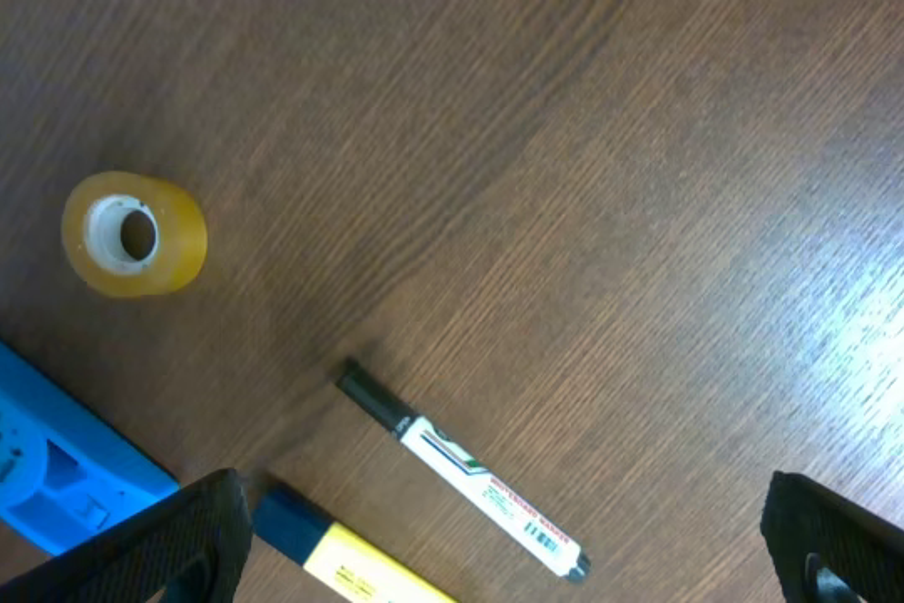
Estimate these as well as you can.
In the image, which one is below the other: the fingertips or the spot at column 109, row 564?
The spot at column 109, row 564 appears below the fingertips in the image.

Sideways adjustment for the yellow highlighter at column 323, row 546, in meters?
That's 0.084 m left.

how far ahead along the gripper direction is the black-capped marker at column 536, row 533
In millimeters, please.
About 100 mm along the axis.

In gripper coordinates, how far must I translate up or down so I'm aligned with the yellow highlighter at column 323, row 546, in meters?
It's 0.130 m down in the gripper's frame.

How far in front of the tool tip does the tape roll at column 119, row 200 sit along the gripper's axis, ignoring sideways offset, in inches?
Around 6.3 in to go.

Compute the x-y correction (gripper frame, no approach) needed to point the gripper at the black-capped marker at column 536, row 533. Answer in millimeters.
Go 11 mm right and 119 mm down.

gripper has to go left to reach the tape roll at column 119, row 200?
yes

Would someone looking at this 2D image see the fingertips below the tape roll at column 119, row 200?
Yes.

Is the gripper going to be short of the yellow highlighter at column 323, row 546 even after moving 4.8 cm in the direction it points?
yes

